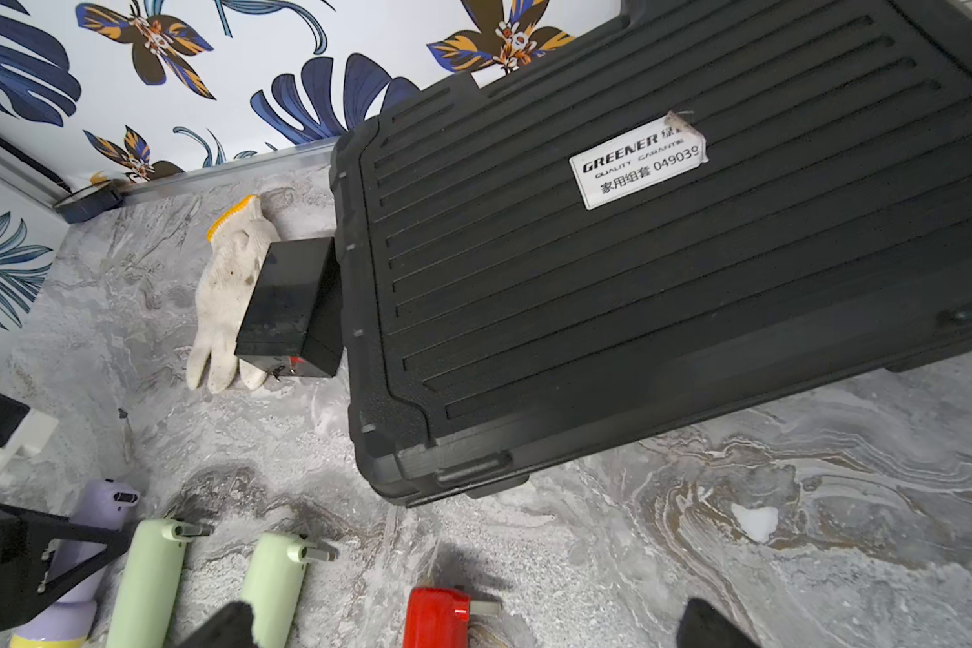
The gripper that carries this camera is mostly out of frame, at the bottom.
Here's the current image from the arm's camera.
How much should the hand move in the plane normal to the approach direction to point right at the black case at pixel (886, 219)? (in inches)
Right 7.1 inches, up 2.4 inches

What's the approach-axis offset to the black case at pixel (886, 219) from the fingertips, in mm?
About 137 millimetres

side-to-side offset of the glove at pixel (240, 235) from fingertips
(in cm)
Left 23.1 centimetres

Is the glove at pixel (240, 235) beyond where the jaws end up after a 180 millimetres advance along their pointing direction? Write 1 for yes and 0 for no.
1

